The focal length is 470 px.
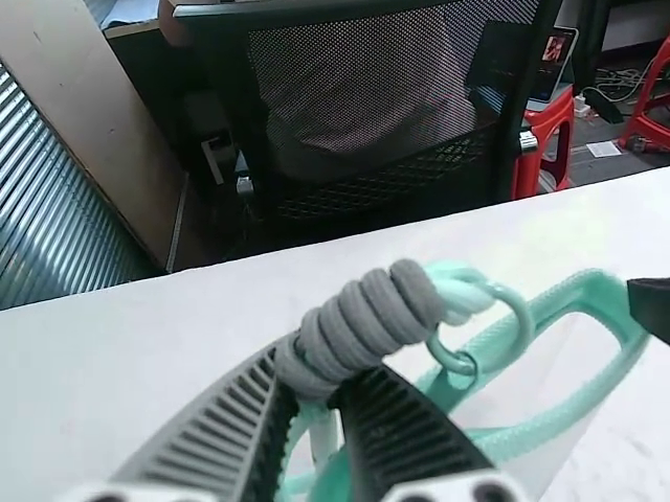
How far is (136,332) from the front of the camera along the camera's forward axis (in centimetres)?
48.7

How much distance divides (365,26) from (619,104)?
1.869 meters

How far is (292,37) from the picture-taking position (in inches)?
24.50

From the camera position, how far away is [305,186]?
0.826 m

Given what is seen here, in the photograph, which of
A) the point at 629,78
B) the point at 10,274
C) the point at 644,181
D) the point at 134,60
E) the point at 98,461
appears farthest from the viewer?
the point at 629,78

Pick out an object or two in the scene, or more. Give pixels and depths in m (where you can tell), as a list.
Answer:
- mesh chair [366,94]
- white table [127,335]: 0.485 m

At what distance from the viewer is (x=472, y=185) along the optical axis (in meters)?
0.907

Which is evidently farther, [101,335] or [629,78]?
[629,78]

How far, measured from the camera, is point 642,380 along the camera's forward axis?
0.355 metres

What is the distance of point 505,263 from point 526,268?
0.020 metres

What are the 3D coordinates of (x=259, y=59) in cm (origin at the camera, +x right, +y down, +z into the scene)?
(-10.5, -26.0, 64.2)

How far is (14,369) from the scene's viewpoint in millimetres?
478

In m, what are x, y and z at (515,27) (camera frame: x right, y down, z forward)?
(0.262, -0.327, 0.696)

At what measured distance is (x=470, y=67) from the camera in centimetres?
73.9

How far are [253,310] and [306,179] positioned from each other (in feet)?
1.252

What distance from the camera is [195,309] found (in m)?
0.496

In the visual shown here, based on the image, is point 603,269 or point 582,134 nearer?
point 603,269

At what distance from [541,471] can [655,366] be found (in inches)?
5.08
